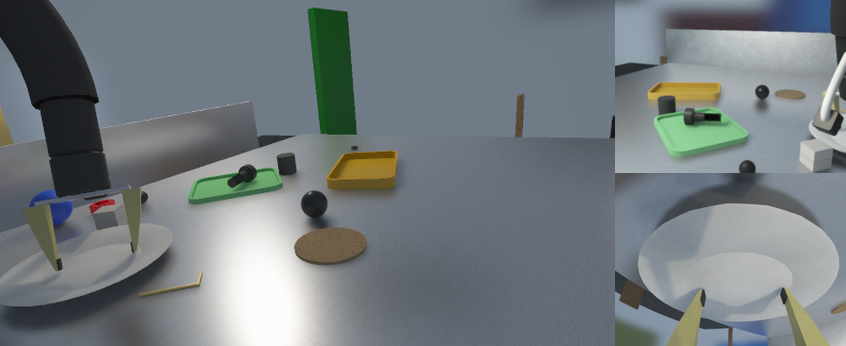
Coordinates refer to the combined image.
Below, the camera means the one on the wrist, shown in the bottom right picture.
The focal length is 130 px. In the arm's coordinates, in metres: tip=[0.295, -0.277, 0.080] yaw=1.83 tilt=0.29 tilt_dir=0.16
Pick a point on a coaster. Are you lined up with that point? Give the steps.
Coaster: at (845, 304)
Where the gripper would land: (743, 289)
Error right in the image ≈ 0.250 m
Error up in the image ≈ -0.102 m
Image right, in the arm's axes = (cos(yaw), sin(yaw)) = (cos(1.83), sin(1.83)) = (-0.256, 0.967)
Image up, in the arm's axes = (-sin(yaw), cos(yaw)) = (-0.967, -0.256)
Move = error right · image right + error up · image up = 0.250 · (-0.256, 0.967) + (-0.102) · (-0.967, -0.256) = (0.035, 0.268) m
Target = tip + move = (0.295, -0.277) + (0.035, 0.268) = (0.330, -0.009) m
Distance to move = √(0.035² + 0.268²) = 0.270 m
Lined up (within 0.02 m)? 0.270 ≥ 0.02, so no
